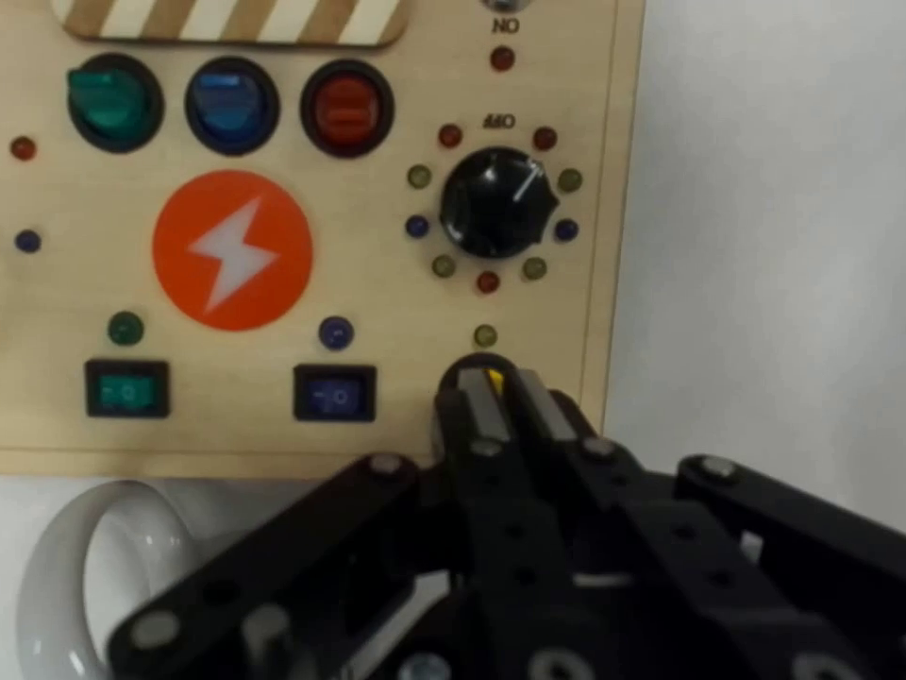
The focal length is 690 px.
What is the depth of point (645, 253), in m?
0.202
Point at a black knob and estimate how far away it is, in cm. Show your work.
Position in the image: (497, 203)
Edge pixels: (471, 254), (522, 152)
Span in the image = √((522 − 471)² + (254 − 152)²) = 114 px
Real span ≈ 2.6 cm
Distance = focal length × real span ÷ span in the image = 690 × 2.6 ÷ 114 = 15.7 cm
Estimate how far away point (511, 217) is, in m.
0.157
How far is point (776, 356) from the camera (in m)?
0.208
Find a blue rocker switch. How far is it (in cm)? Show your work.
Position in the image: (334, 395)
Edge pixels: (294, 393), (375, 393)
Span in the image = 375 − 294 = 81 px
Real span ≈ 2.1 cm
Distance = focal length × real span ÷ span in the image = 690 × 2.1 ÷ 81 = 17.9 cm
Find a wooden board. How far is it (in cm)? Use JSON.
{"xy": [87, 241], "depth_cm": 17.2}
